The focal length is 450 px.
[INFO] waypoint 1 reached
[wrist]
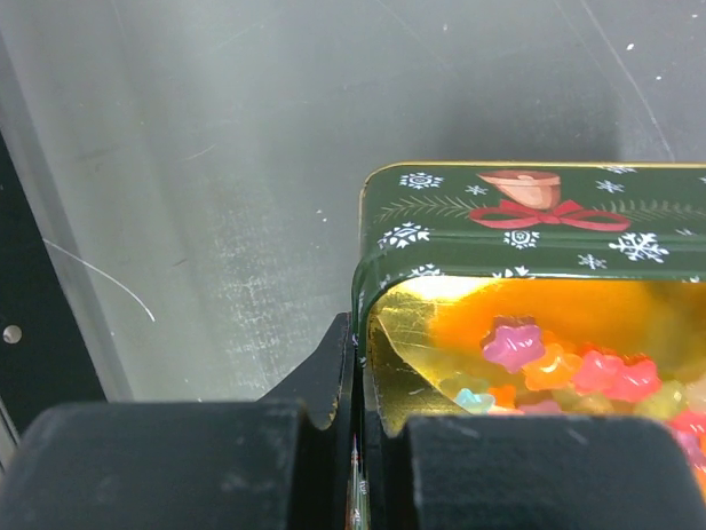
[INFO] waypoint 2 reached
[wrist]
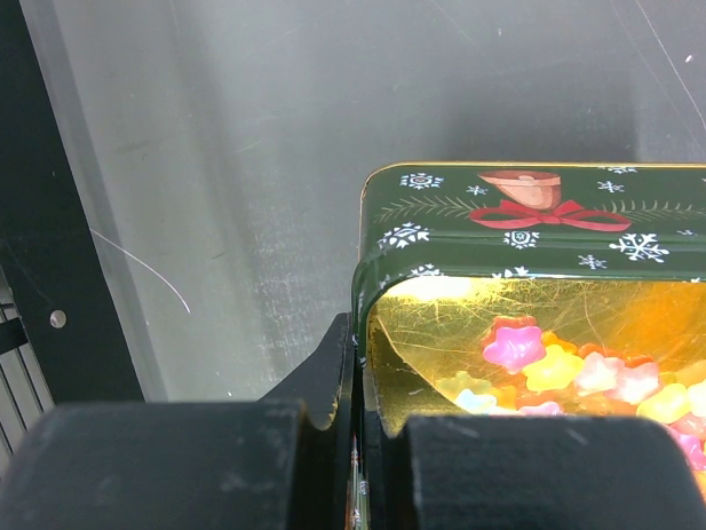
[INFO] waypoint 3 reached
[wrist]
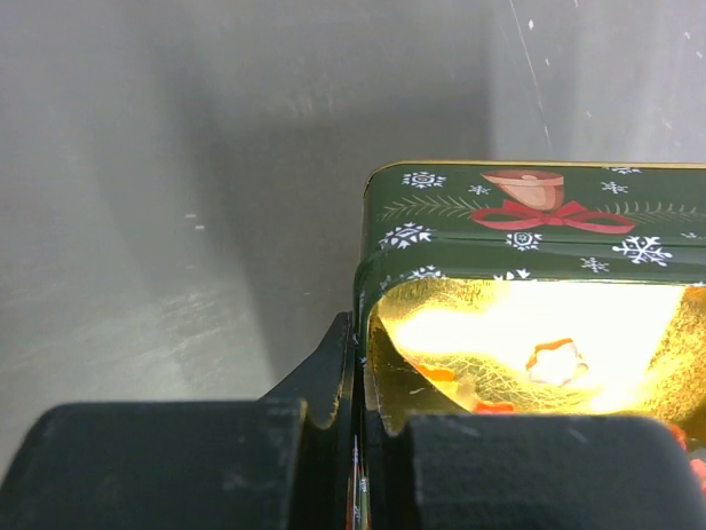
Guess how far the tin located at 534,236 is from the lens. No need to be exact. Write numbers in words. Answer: Ninety-eight millimetres.
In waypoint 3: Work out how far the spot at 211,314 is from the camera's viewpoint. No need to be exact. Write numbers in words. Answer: One hundred seventy-three millimetres.
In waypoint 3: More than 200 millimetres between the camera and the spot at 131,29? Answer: No.
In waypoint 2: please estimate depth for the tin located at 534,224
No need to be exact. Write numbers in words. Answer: One hundred eight millimetres.
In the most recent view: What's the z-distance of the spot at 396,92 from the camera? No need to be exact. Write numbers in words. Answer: One hundred seventy-eight millimetres.
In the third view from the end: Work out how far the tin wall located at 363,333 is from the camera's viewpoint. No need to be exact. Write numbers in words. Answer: One hundred four millimetres.
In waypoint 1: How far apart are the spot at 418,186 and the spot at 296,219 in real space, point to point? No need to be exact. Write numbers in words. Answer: One hundred twenty-one millimetres.
